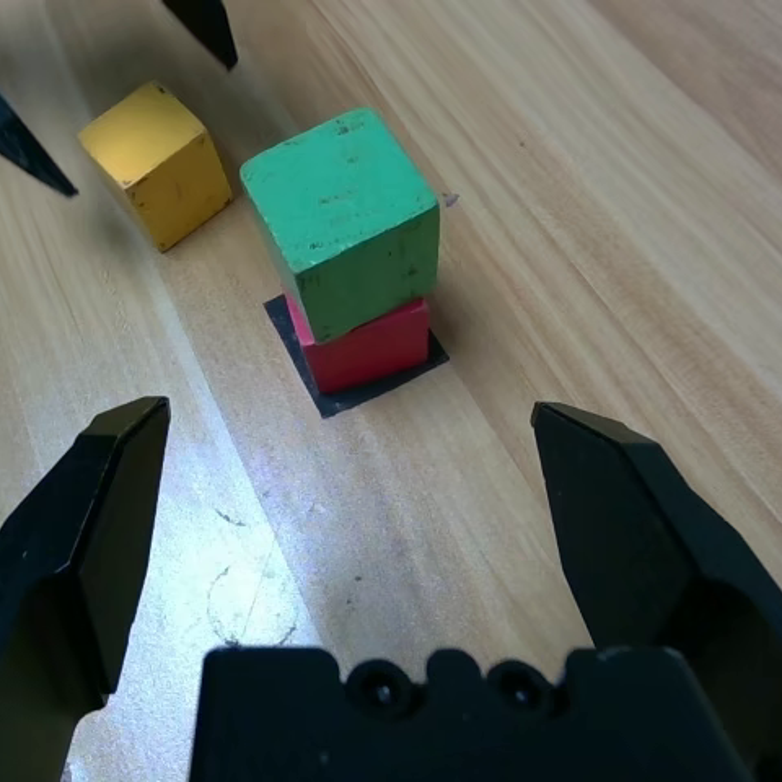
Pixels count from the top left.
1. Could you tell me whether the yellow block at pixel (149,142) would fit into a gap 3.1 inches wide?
yes
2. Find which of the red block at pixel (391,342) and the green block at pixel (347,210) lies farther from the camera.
the red block
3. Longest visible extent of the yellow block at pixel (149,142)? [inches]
roughly 2 inches
